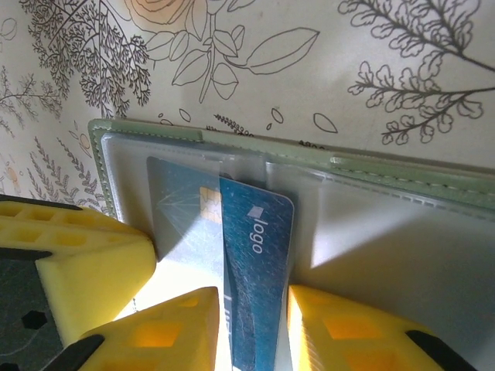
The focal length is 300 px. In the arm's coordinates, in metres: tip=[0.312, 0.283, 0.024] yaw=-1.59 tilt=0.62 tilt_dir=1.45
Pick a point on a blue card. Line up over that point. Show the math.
Blue card: at (255, 247)
Spot straight below the gripper: (260, 293)
Gap right in the image ~ -0.001 m
Gap up in the image ~ 0.017 m
Image right, in the arm's axes = (cos(yaw), sin(yaw)) = (cos(-1.59), sin(-1.59)) = (-0.019, -1.000)
Image up, in the arm's axes = (-sin(yaw), cos(yaw)) = (1.000, -0.019)
Move = gap right * image right + gap up * image up = -0.001 * (-0.019, -1.000) + 0.017 * (1.000, -0.019) = (0.017, 0.001) m
Goal = tip + move = (0.312, 0.283) + (0.017, 0.001) = (0.329, 0.284) m
Distance to move = sqrt(0.017**2 + 0.001**2) = 0.017 m
Lined up already (within 0.02 m)? 0.017 < 0.02, so yes
